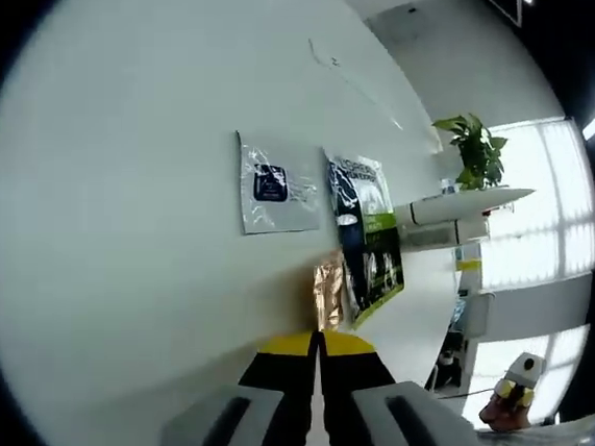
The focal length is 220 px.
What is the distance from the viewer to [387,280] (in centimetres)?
21.0

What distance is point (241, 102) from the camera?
128 millimetres

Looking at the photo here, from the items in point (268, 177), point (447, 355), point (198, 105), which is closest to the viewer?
point (198, 105)

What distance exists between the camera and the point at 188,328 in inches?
3.35

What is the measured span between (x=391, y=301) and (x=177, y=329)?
228 mm

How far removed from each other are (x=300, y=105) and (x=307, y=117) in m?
0.01

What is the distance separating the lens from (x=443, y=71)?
164.2cm

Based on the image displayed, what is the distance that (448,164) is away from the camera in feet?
2.50

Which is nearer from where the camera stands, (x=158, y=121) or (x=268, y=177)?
(x=158, y=121)

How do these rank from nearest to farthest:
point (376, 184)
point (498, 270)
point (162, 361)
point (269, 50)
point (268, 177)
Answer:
point (162, 361)
point (268, 177)
point (269, 50)
point (376, 184)
point (498, 270)

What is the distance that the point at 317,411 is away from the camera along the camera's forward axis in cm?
12.5

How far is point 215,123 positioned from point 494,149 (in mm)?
1116

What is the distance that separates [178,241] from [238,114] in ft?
0.28

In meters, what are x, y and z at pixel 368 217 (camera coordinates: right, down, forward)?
(0.068, -0.006, 0.203)

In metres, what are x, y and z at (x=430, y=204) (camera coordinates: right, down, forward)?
(0.143, -0.021, 0.206)

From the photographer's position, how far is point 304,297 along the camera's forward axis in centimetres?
13.9

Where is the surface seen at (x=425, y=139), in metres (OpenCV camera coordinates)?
(0.482, -0.326, 0.693)

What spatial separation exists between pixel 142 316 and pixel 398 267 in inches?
9.71

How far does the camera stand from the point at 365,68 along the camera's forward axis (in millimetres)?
340

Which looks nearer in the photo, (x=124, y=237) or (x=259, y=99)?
(x=124, y=237)

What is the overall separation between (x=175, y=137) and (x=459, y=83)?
2.77 m

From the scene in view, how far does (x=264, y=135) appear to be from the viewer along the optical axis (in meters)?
0.14
